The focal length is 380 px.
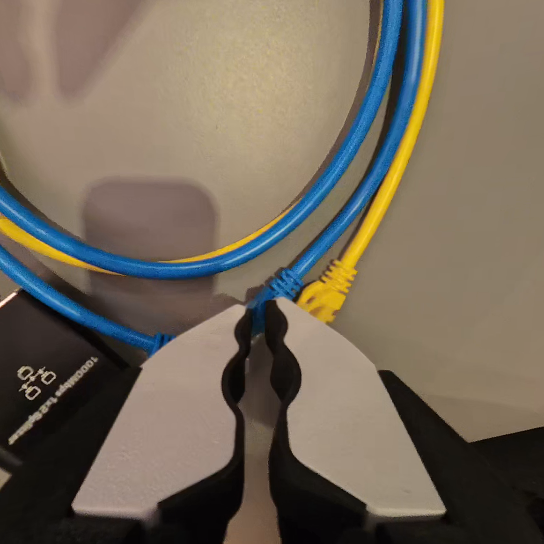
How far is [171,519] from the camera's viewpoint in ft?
0.19

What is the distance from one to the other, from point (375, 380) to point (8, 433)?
117mm

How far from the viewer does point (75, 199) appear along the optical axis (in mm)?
140

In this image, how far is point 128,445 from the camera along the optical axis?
69 mm

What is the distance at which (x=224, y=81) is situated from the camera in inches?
5.48

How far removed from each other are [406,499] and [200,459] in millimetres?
38

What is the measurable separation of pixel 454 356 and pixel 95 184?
17.7 cm

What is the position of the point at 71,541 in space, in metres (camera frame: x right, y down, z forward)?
(-0.031, 0.042, 0.052)

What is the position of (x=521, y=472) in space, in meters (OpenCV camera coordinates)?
(0.134, 0.108, 0.190)

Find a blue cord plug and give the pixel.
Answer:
[280,283]

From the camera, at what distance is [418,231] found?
0.541 ft

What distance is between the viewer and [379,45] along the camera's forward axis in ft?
0.45

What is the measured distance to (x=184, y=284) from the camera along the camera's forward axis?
0.15m

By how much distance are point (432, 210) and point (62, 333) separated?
0.15 m

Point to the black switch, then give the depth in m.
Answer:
(10, 373), 0.118 m

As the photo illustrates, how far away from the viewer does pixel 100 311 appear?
5.96 inches
